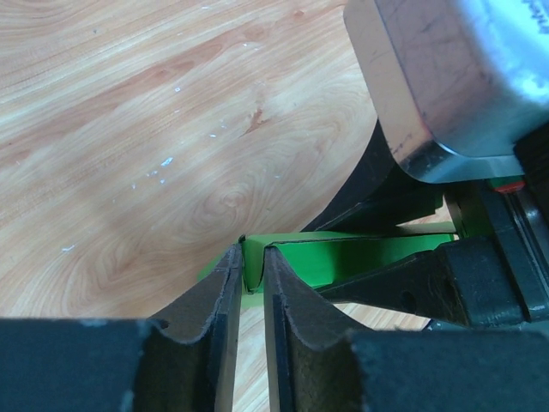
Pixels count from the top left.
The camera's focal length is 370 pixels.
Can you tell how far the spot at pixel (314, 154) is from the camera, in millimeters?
286
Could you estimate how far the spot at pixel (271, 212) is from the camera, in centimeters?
26.1
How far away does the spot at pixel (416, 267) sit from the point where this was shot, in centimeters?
12.3
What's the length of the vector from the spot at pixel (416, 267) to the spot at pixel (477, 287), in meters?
0.030
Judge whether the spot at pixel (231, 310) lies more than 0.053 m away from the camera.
Yes.
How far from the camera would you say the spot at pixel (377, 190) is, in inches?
5.6
